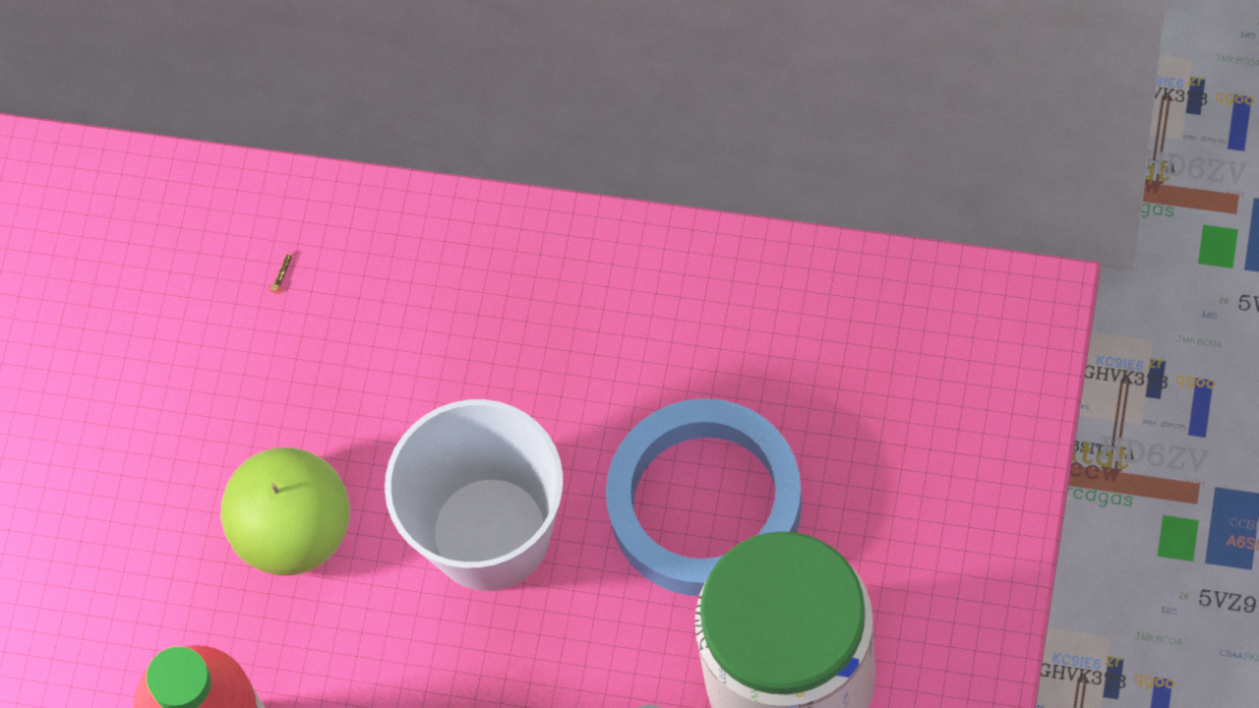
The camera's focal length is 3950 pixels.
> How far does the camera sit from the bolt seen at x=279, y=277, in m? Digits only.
2.1
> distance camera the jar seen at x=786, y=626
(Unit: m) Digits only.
1.9
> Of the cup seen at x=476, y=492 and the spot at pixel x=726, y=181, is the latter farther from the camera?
yes
